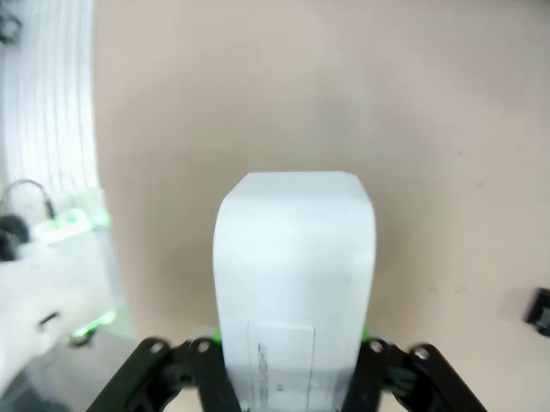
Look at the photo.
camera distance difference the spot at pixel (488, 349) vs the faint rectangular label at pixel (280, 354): 96 millimeters
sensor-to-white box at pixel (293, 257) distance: 81 millimeters
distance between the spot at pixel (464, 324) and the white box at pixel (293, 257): 186 millimeters
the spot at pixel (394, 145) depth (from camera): 174 millimeters
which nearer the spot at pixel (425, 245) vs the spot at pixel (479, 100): the spot at pixel (479, 100)
